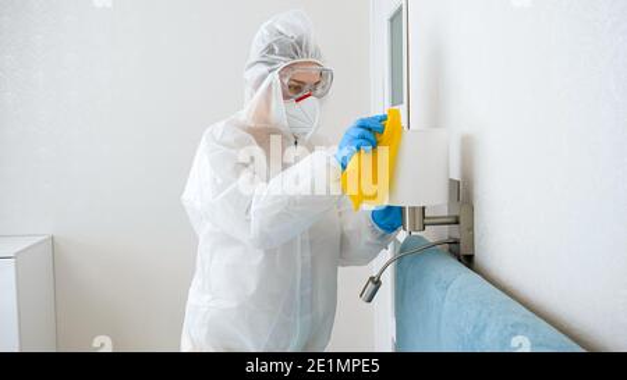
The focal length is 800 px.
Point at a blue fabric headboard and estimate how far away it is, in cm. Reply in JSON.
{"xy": [461, 311], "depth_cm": 174.1}
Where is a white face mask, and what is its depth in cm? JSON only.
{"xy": [303, 116], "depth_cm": 238.1}
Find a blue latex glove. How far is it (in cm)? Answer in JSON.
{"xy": [360, 138], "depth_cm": 199.7}
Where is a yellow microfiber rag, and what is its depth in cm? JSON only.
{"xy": [374, 167], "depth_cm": 199.3}
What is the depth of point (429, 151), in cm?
197.8
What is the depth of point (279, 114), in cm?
231.9
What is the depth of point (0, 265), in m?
3.133
